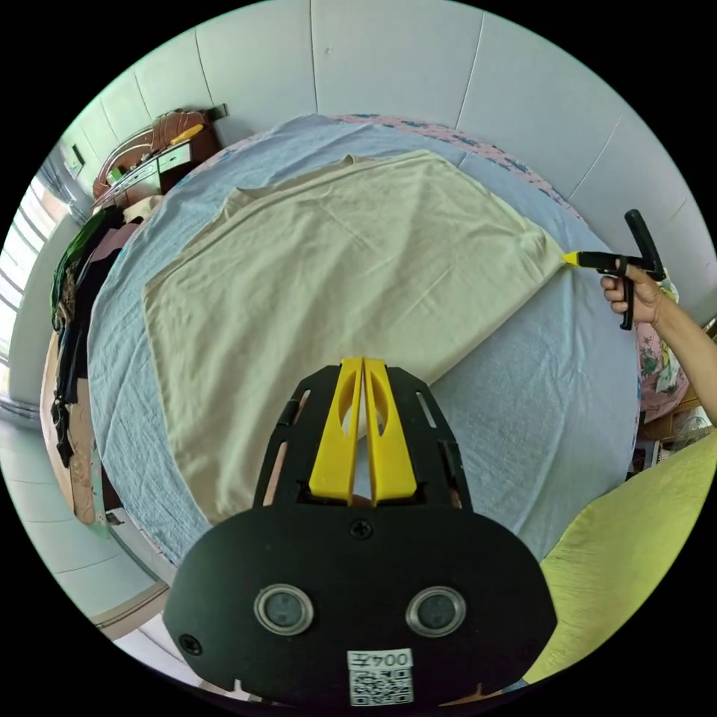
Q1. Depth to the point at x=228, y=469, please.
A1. about 0.206m

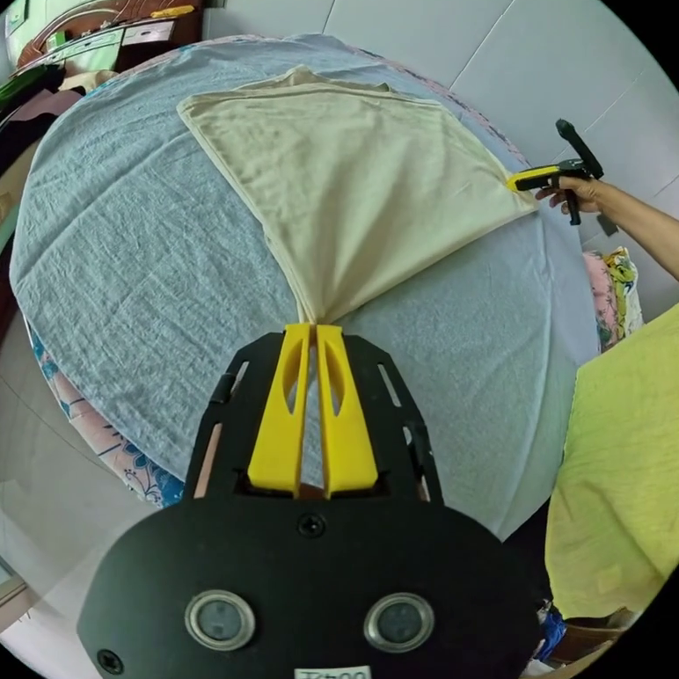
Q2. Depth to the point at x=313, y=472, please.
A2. about 0.206m

